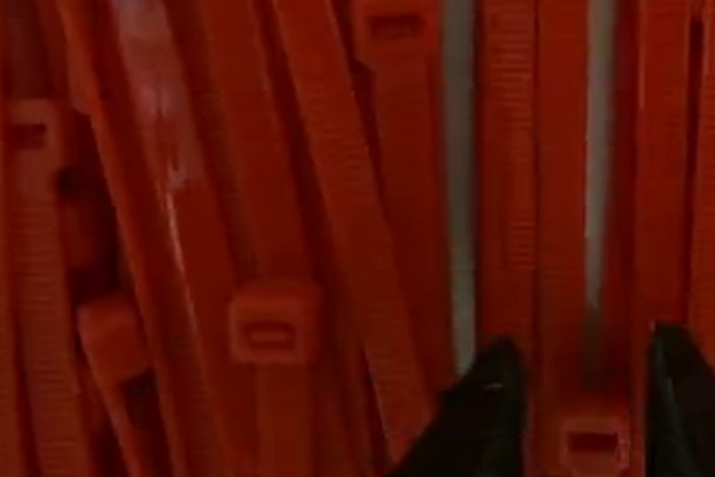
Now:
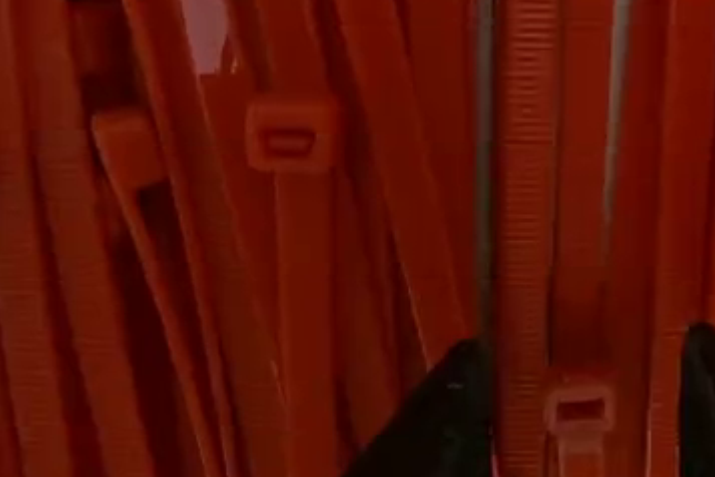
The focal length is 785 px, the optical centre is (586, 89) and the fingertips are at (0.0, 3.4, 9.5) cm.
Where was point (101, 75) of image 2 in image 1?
[88, 267]
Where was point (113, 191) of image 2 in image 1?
[96, 384]
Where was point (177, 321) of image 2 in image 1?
out of view
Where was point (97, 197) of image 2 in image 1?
[80, 389]
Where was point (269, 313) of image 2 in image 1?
out of view
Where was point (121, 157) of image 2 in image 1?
[106, 353]
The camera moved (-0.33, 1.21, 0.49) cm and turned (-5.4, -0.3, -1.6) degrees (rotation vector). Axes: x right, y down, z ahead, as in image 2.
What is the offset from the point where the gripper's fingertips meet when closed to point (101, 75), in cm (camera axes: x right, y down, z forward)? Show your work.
In image 1: (88, 267)
Lens distortion: small
With the camera's turn undone = (88, 267) rotated by (5.4, 0.3, 1.6) degrees = (98, 177)
Parallax in y = 177 - 75 = 102 px
Pixels from centre = 177 - 89 = 88 px
Depth = (focal length * move down - pixels from centre * move ahead) / parallax = (785 * 1.21 - 88 * 0.49) / 102 = (949.85 - 43.12) / 102 = 906.73 / 102 = 8.9 cm
Right of the camera = (x - centre x) * depth / focal length = (101 - 586) * 8.9 / 785 = -5.5 cm
Down from the camera = (y - centre y) * depth / focal length = (75 - 89) * 8.9 / 785 = -0.2 cm
From the fingertips = (right, down, depth) - fingertips = (-5.5, -0.2, 8.9) - (0.0, 3.4, 9.5) = (-5.5, -3.6, -0.6) cm
Would the fingertips close on that exact spot? no
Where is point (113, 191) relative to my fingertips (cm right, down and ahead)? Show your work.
In image 1: (96, 384)
Lens distortion: small
With the camera's turn undone = (96, 384) rotated by (5.4, 0.3, 1.6) degrees = (109, 288)
Parallax in y = 288 - 191 = 97 px
Pixels from centre = 288 - 89 = 199 px
Depth = (focal length * move down - pixels from centre * move ahead) / parallax = (785 * 1.21 - 199 * 0.49) / 97 = (949.85 - 97.51) / 97 = 852.34 / 97 = 8.8 cm
Right of the camera = (x - centre x) * depth / focal length = (113 - 586) * 8.8 / 785 = -5.3 cm
Down from the camera = (y - centre y) * depth / focal length = (191 - 89) * 8.8 / 785 = 1.1 cm
From the fingertips = (right, down, depth) - fingertips = (-5.3, 1.1, 8.8) - (0.0, 3.4, 9.5) = (-5.3, -2.3, -0.7) cm
Would the fingertips close on that exact spot? no
